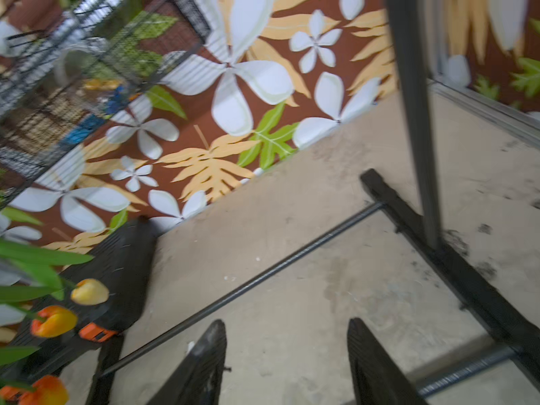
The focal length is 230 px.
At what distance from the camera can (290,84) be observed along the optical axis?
487mm

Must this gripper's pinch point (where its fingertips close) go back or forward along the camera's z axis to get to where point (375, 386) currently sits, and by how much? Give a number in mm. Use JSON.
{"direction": "back", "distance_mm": 29}

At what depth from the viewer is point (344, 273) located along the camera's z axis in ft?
0.999

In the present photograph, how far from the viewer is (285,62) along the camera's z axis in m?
0.460

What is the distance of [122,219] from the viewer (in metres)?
0.669

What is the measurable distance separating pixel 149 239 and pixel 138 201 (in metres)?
0.098

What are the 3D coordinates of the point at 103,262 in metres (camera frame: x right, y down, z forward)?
(-0.389, 0.130, 0.562)

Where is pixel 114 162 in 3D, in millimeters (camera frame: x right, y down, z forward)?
(-364, -88, 562)

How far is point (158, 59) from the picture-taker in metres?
0.435

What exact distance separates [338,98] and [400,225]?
34.0cm

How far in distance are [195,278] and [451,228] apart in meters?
0.440

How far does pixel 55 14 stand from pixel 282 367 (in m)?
0.603

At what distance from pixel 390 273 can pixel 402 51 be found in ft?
0.771

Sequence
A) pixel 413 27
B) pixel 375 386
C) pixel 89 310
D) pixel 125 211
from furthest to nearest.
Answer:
pixel 125 211 > pixel 89 310 > pixel 413 27 > pixel 375 386

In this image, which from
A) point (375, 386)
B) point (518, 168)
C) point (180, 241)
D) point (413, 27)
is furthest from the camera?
point (180, 241)

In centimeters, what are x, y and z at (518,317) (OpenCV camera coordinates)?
(20.6, 8.8, 17.4)

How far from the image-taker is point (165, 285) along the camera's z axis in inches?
20.14

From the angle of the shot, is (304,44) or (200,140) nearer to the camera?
(304,44)

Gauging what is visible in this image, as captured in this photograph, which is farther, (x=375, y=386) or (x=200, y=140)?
(x=200, y=140)

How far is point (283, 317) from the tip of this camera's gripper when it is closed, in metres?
0.243

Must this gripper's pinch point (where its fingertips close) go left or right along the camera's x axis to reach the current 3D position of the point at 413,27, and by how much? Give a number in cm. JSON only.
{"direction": "right", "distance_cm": 6.2}

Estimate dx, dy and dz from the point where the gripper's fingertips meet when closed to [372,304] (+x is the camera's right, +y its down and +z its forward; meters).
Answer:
(0.116, 0.063, 0.168)

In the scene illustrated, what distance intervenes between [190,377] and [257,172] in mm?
563

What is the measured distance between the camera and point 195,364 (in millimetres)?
71

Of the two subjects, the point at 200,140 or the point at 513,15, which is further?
the point at 200,140

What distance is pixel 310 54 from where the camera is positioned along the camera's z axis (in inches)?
17.90

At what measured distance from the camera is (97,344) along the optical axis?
48.0 centimetres
